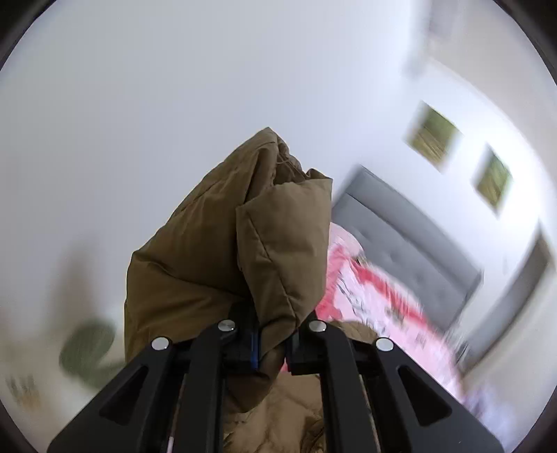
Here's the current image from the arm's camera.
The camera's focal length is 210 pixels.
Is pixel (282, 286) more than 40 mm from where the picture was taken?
Yes
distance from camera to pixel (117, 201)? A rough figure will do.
23 cm
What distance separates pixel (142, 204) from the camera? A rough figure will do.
27 cm
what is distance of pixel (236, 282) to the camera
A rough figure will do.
10 cm
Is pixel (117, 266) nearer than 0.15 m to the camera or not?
No
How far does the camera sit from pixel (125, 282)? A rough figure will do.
33 cm
